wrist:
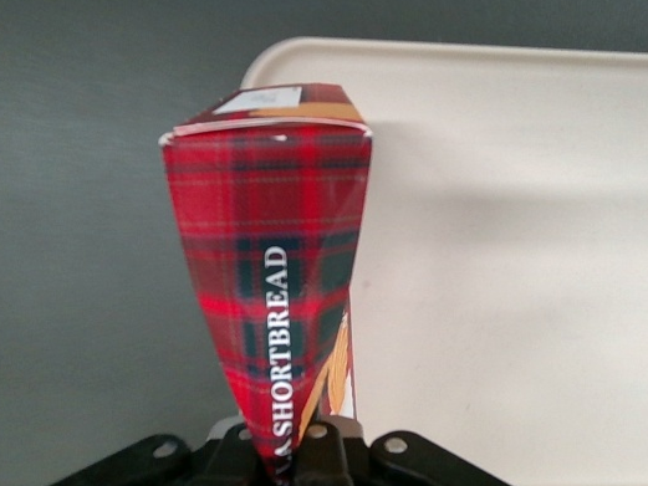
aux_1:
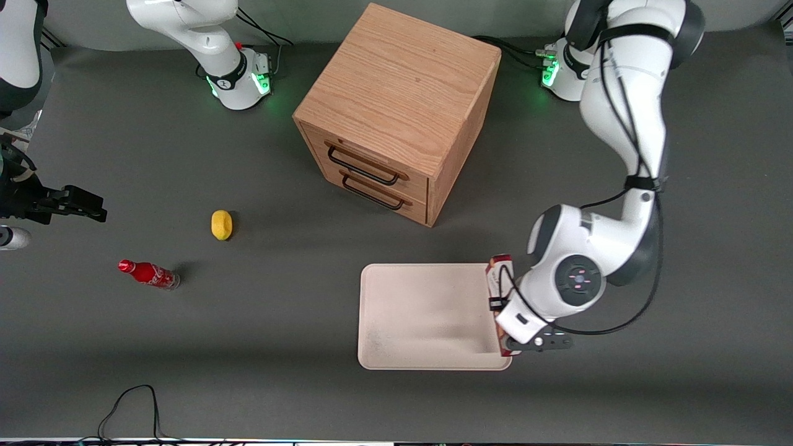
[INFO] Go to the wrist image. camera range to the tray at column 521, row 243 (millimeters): 263
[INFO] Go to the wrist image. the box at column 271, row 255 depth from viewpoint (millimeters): 94
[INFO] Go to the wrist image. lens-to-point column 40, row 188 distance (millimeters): 256
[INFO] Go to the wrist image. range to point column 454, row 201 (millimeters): 257
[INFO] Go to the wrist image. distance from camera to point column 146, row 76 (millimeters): 244
